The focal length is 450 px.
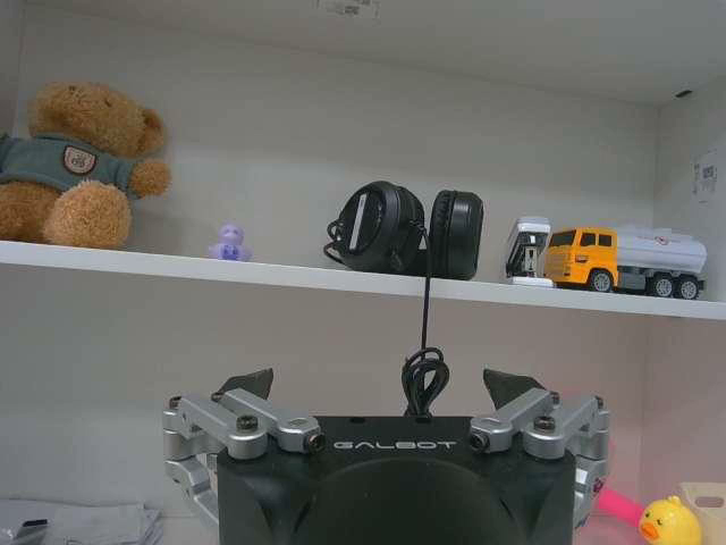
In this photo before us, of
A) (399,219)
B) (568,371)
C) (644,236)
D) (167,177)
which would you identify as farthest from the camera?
(568,371)

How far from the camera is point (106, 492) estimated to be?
584mm

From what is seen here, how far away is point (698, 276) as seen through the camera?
1.910ft

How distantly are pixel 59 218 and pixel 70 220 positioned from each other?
13 mm

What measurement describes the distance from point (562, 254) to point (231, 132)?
47.4 centimetres

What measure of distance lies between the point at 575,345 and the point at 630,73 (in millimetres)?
404

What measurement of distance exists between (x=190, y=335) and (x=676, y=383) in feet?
2.312

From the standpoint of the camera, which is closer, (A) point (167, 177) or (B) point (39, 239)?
(B) point (39, 239)

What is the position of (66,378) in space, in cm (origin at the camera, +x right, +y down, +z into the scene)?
(-38.4, 13.4, 58.0)

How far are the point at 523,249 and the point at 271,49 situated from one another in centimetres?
44.3

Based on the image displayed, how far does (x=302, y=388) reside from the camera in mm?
624

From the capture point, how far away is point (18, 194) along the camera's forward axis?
0.448 metres

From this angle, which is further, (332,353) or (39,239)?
(332,353)

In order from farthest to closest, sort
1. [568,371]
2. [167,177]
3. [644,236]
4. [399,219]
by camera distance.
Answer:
[568,371], [644,236], [167,177], [399,219]

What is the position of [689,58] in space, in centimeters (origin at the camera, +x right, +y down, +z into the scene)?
(43.4, -28.6, 57.9)

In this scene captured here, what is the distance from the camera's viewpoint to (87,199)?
0.401 m

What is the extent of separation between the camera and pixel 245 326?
2.015 feet

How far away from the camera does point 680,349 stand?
0.649m

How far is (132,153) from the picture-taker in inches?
21.59

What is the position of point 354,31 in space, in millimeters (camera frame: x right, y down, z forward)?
(-5, -321, 578)

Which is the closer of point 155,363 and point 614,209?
point 155,363

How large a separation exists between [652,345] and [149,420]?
75.8 centimetres

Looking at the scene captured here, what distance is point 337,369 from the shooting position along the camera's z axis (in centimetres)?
63.3
